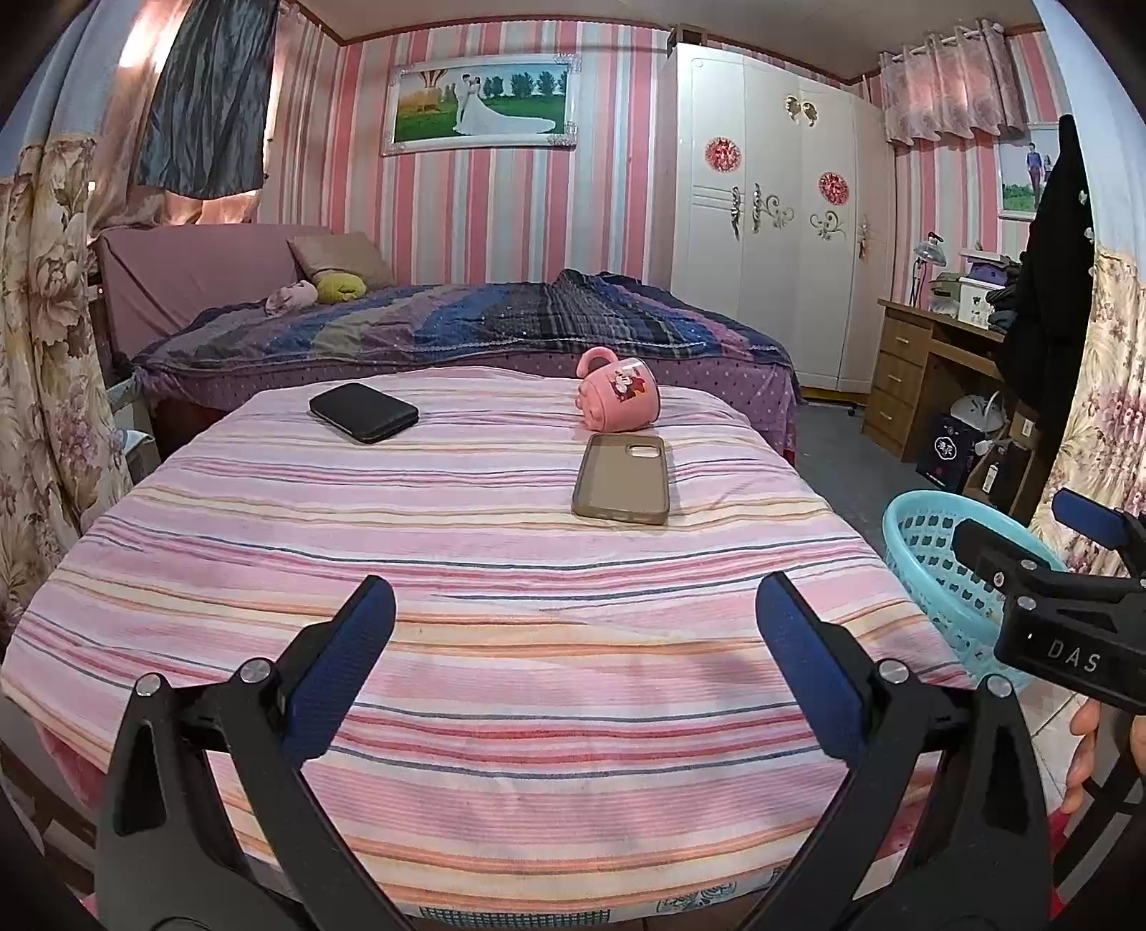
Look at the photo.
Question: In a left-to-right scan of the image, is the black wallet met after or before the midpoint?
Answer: before

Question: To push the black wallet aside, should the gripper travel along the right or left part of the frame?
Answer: left

